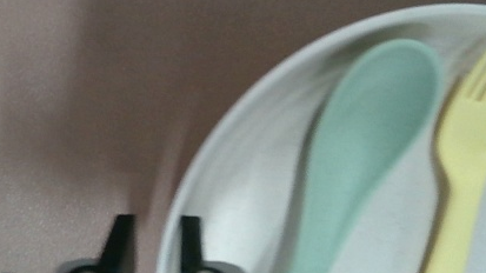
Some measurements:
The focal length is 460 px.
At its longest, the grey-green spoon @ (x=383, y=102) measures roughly 8.0 centimetres.
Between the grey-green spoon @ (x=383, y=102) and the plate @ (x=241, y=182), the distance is 5.6 centimetres.
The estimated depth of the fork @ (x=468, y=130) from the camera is 15.8 centimetres.
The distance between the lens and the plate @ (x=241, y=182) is 16.0 centimetres.
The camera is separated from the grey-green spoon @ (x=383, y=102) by 15.6 centimetres.
